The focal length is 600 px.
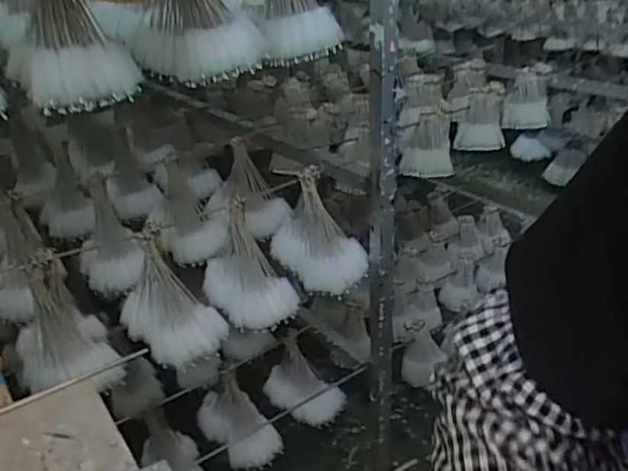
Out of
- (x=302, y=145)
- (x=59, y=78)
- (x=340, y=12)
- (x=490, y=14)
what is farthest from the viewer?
(x=340, y=12)

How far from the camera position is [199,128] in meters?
1.426

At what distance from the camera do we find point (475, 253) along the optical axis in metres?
1.492

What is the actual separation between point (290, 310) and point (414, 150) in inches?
18.38

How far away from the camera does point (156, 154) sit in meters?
1.361

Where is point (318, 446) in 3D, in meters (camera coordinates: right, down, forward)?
(0.011, 0.480, 1.363)

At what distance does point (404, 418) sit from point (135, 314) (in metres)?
0.779

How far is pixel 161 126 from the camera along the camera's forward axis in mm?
1418

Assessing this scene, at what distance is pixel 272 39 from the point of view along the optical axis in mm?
746

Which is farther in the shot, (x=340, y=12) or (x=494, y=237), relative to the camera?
(x=340, y=12)

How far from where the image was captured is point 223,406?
1207 mm

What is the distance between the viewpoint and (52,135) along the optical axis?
1377mm

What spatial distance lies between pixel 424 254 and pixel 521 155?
105.7 centimetres

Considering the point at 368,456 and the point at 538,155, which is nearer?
the point at 368,456

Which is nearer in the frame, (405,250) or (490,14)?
(405,250)

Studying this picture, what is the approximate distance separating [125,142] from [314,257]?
555 millimetres

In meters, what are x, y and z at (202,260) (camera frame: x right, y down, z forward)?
(-0.206, 0.046, 1.106)

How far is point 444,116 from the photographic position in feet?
3.966

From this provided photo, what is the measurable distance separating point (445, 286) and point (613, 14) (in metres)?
1.112

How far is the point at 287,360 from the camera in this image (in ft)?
4.295

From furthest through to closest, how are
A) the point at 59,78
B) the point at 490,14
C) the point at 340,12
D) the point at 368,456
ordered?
the point at 340,12 → the point at 490,14 → the point at 368,456 → the point at 59,78

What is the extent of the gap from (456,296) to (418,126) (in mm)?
439

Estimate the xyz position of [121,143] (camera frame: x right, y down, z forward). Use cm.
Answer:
(-42.1, -20.1, 131.4)
